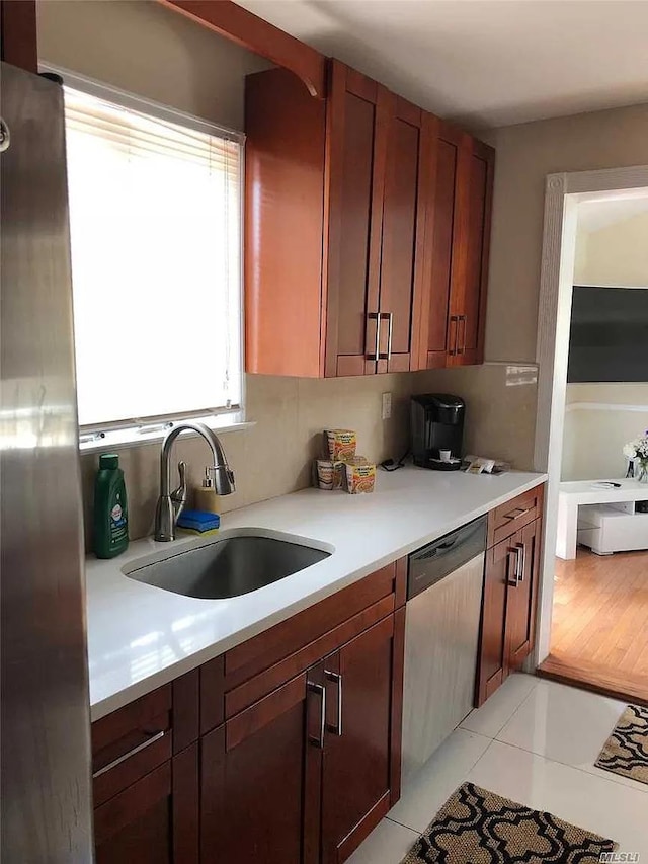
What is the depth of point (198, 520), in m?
2.113
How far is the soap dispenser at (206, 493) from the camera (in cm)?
221.9
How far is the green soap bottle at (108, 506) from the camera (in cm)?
186.5
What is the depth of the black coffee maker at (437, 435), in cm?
325.4
